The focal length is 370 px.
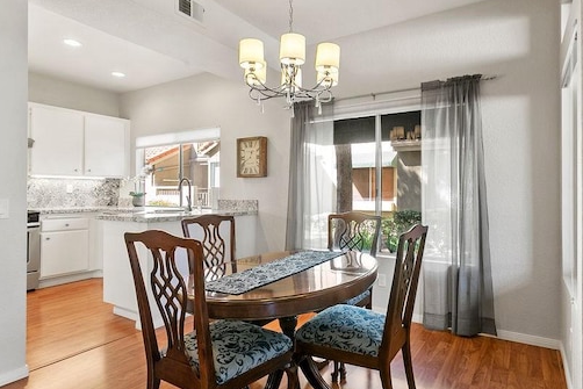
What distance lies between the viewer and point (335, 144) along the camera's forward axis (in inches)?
149

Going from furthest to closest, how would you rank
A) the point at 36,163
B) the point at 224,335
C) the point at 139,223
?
the point at 36,163 > the point at 139,223 > the point at 224,335

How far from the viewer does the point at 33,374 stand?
2.49 m

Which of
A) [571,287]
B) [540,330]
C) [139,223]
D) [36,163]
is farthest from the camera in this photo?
[36,163]

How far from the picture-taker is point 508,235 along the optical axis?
283 cm

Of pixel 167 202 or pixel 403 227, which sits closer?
pixel 403 227

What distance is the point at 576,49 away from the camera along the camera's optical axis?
1909mm

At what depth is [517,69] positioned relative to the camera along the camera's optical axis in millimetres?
2781

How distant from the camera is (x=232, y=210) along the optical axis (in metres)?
4.23

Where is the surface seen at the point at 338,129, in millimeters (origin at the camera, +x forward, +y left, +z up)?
(3795, -491, 673)

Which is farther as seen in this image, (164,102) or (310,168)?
(164,102)

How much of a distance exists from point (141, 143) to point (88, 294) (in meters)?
2.32

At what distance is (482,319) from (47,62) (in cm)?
543

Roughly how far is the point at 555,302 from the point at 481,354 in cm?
70

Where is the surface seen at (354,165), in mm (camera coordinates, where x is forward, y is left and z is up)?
(3720, -646, 296)

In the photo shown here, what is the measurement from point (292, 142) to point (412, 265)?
7.47 ft

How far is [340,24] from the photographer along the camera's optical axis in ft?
11.3

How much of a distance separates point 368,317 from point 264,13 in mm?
2682

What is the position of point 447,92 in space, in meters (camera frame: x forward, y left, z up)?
(3.01, -1.31, 0.86)

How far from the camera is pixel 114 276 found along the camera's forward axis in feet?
11.9

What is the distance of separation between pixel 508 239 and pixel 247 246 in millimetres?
2592

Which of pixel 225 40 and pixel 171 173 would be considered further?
pixel 171 173

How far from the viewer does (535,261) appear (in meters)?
2.73
